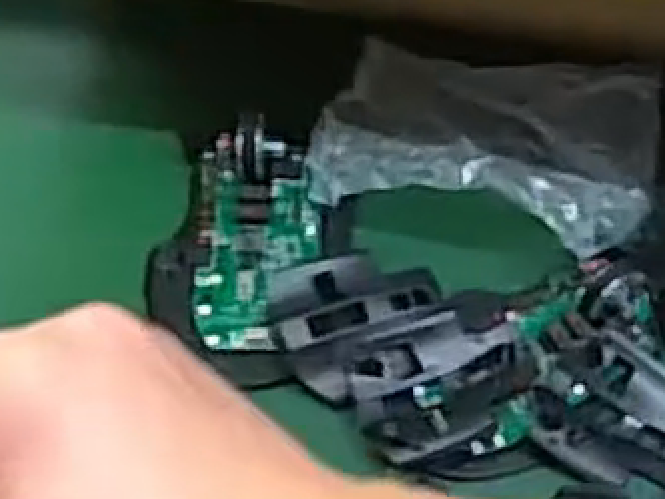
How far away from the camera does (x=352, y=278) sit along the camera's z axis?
47.5cm

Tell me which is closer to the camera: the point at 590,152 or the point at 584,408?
the point at 584,408

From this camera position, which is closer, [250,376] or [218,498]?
[218,498]

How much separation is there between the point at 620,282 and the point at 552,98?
0.09 m

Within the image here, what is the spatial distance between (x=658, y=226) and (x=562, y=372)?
0.255ft

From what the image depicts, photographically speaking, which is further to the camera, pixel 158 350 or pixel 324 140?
pixel 324 140

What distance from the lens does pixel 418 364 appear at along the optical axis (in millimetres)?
463

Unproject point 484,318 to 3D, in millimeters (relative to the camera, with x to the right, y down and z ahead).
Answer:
(56, 26, 470)

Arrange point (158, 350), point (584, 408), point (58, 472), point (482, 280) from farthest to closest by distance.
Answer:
point (482, 280), point (584, 408), point (158, 350), point (58, 472)

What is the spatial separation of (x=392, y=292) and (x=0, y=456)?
0.23m

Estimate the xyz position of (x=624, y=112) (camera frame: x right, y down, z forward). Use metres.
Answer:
(0.115, -0.055, 0.498)

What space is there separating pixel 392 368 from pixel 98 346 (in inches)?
7.53

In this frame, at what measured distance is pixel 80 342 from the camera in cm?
28.8

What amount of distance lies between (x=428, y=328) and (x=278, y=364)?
2.18 inches

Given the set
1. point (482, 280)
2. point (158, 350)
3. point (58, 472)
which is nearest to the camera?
point (58, 472)

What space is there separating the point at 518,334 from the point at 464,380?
0.03 m

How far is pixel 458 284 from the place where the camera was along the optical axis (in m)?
0.50

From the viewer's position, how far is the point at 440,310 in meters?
0.47

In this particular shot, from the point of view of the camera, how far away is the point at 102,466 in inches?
10.45

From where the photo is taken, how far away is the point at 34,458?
265 mm

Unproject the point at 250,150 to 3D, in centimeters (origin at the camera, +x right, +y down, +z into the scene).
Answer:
(-3.0, -3.8, 50.7)

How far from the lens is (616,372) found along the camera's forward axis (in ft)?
1.50

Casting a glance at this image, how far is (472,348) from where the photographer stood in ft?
1.50
